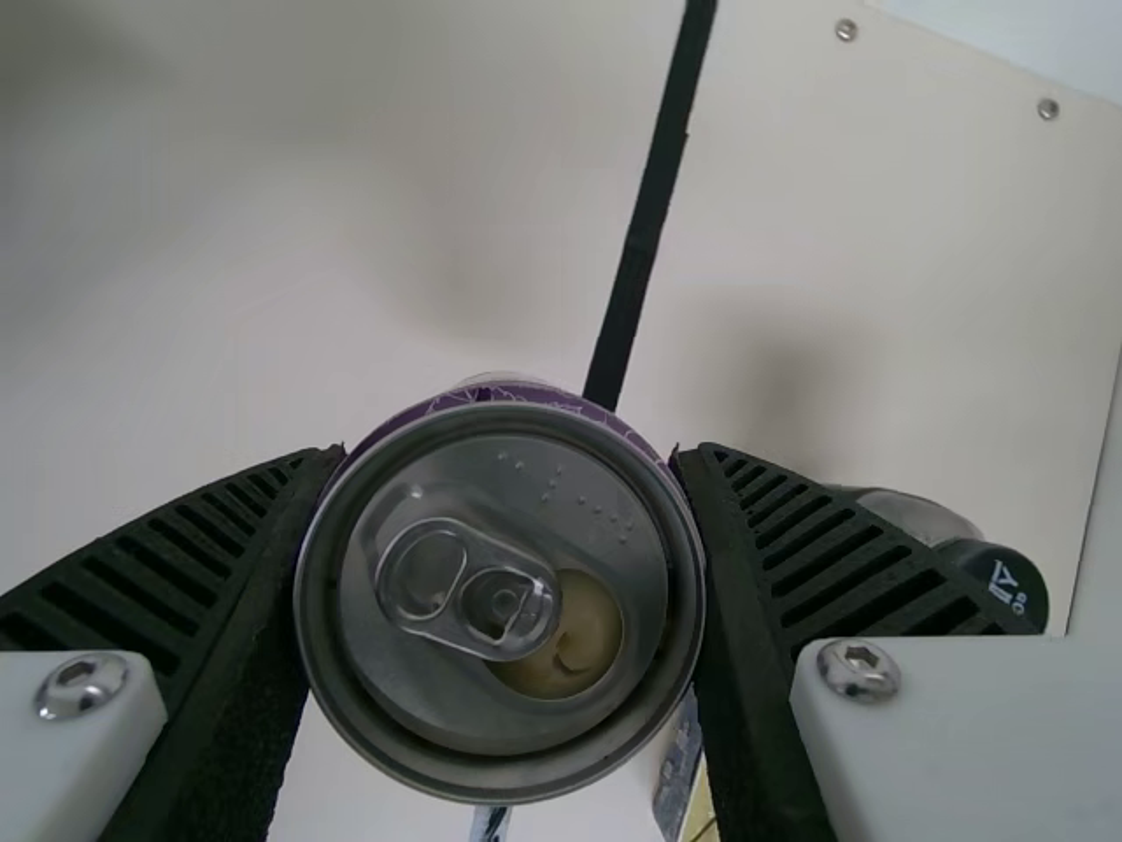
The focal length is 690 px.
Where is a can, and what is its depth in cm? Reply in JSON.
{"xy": [500, 570], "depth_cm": 9.0}
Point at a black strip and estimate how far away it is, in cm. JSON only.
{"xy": [672, 127], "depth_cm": 38.4}
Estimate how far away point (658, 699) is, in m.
0.096
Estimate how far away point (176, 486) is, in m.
0.333
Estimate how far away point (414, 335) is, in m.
0.355
